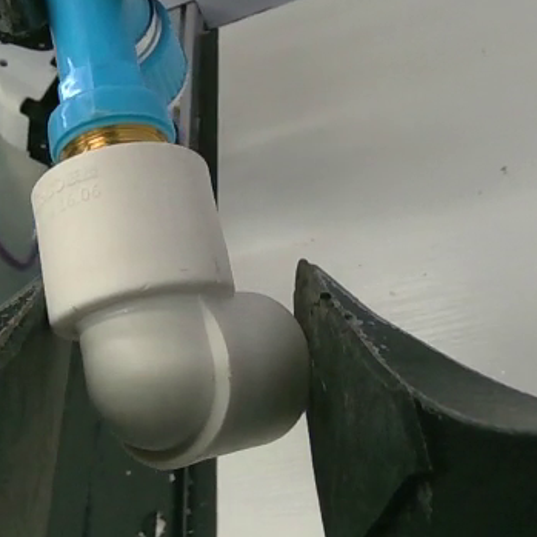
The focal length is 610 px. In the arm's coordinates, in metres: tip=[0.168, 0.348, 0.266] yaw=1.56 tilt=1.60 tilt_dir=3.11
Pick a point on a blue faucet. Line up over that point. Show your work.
Blue faucet: at (100, 19)
Where the gripper would land: (377, 524)
Gap right in the picture ~ 0.001 m
Gap up in the picture ~ 0.037 m
Picture right, in the arm's axes = (cos(yaw), sin(yaw)) = (cos(1.56), sin(1.56)) = (0.011, 1.000)
Picture up, in the arm's axes = (-sin(yaw), cos(yaw)) = (-1.000, 0.011)
Move = gap right * picture right + gap up * picture up = 0.001 * (0.011, 1.000) + 0.037 * (-1.000, 0.011) = (-0.037, 0.001) m
Goal = tip + move = (0.168, 0.348) + (-0.037, 0.001) = (0.131, 0.349) m
Length of the move = sqrt((-0.037)**2 + 0.001**2) = 0.037 m
Lined up to begin with (within 0.02 m)? 0.037 >= 0.02, so no
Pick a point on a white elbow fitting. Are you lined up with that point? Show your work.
White elbow fitting: at (196, 362)
Where the gripper would land: (377, 524)
Gap right in the picture ~ 0.011 m (as if seen from straight overhead; perspective puts the point's pixel left of the landing spot)
Gap up in the picture ~ -0.036 m (as if seen from straight overhead; perspective puts the point's pixel above the landing spot)
Picture right, in the arm's axes = (cos(yaw), sin(yaw)) = (cos(1.56), sin(1.56)) = (0.011, 1.000)
Picture up, in the arm's axes = (-sin(yaw), cos(yaw)) = (-1.000, 0.011)
Move = gap right * picture right + gap up * picture up = 0.011 * (0.011, 1.000) + (-0.036) * (-1.000, 0.011) = (0.036, 0.011) m
Goal = tip + move = (0.168, 0.348) + (0.036, 0.011) = (0.204, 0.359) m
Length of the move = sqrt(0.036**2 + 0.011**2) = 0.038 m
Lined up (within 0.02 m)? 0.038 >= 0.02, so no
